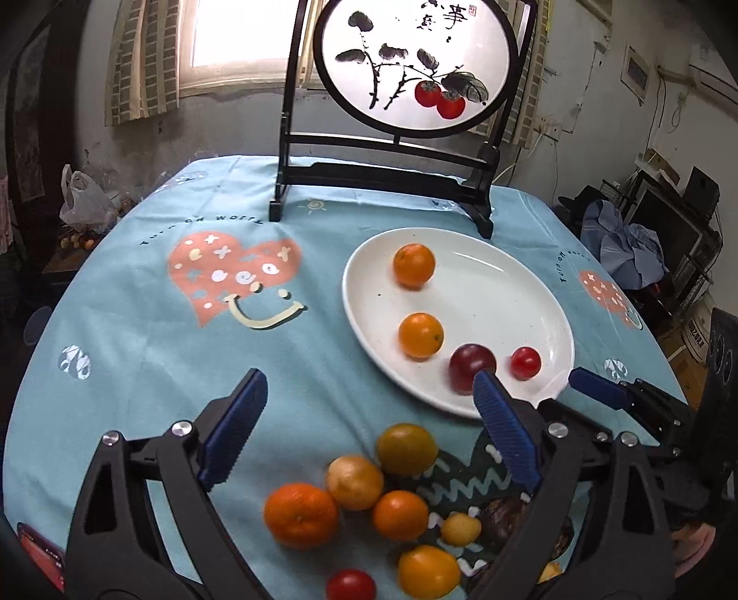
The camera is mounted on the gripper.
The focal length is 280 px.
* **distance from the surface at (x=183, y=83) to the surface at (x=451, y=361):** 121.6 centimeters.
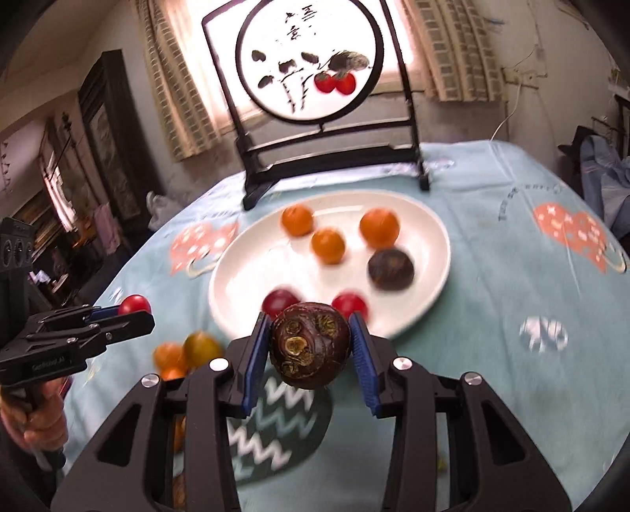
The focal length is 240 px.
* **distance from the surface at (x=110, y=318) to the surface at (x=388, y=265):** 22.5 centimeters.
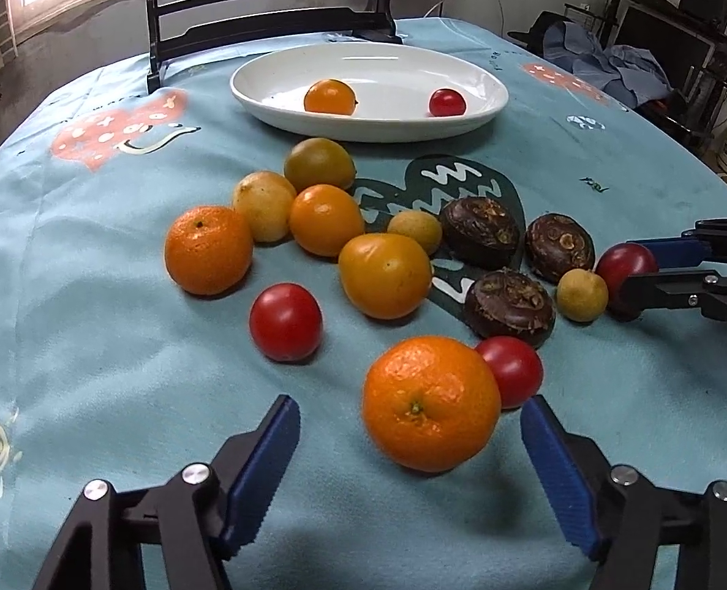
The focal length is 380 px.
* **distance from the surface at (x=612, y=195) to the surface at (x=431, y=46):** 40.0 centimeters.
